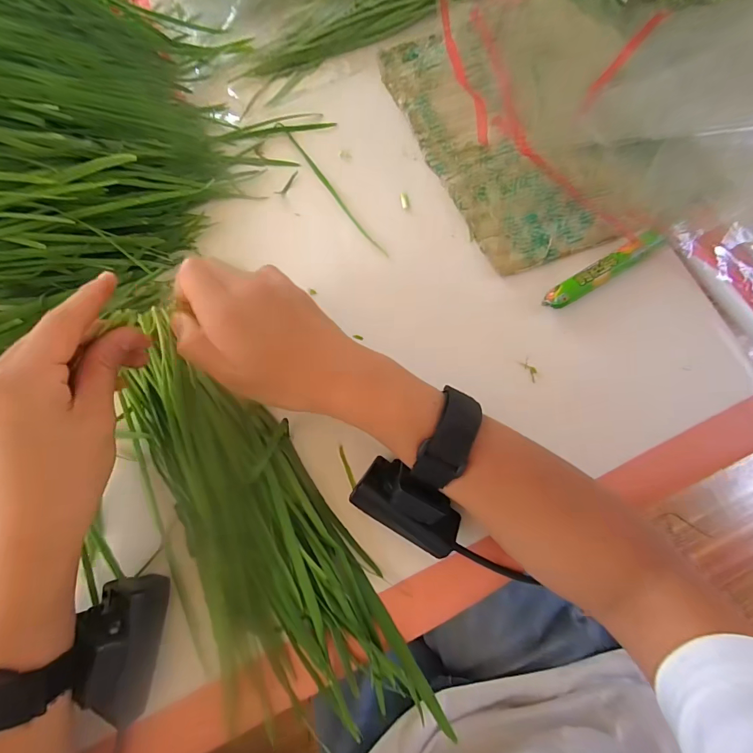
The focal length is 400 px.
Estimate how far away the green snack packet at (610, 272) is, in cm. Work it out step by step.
Endpoints: (546, 306), (660, 234)
True size: about 10.8 cm
Size in pixels = sqrt((660 - 546)^2 + (306 - 234)^2) = 135 px
Distance from the camera = focal length * true size / size in pixels = 400 * 10.8 / 135 = 32.0 cm
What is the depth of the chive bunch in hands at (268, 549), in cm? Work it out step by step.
Endpoints: (156, 304), (355, 740)
True size: about 31.4 cm
Size in pixels = sqrt((355 - 156)^2 + (740 - 304)^2) = 479 px
Distance from the camera = focal length * true size / size in pixels = 400 * 31.4 / 479 = 26.2 cm
